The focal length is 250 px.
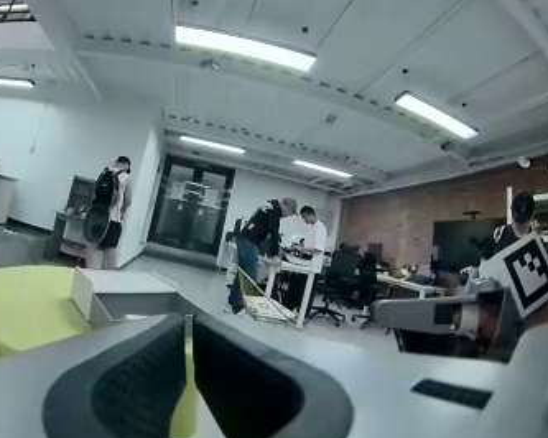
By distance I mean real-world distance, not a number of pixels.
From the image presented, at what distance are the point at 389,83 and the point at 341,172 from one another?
254.1 cm

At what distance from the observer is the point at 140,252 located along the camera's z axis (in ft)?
15.613

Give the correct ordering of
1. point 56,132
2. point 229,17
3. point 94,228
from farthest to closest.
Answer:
point 56,132
point 94,228
point 229,17

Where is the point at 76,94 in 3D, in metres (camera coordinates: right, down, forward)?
(-3.112, -2.081, 2.885)

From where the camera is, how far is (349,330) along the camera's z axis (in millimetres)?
3650

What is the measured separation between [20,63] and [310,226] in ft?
16.918

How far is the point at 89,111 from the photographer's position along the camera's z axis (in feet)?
9.792

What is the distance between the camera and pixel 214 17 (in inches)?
74.47

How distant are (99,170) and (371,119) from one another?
3963 mm

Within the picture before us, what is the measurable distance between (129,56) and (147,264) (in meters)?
3.630

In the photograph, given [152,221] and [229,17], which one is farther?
[152,221]

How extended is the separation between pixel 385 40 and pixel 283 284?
10.766 ft

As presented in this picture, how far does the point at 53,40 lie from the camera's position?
158.6cm

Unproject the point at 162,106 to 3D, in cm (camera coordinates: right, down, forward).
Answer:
(-186.6, -200.5, 376.6)

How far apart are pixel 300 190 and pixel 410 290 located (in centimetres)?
295.8

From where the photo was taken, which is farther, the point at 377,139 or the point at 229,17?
the point at 377,139

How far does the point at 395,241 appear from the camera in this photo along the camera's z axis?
5325 mm

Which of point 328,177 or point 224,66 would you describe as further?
point 328,177

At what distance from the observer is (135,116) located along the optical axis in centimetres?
329.9

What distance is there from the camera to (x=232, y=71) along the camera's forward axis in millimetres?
2544

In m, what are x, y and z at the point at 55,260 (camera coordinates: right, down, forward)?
(-2.908, 0.671, 2.513)

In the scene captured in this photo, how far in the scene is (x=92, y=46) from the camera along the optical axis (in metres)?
1.959

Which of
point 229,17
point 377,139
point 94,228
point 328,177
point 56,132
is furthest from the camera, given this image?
point 328,177
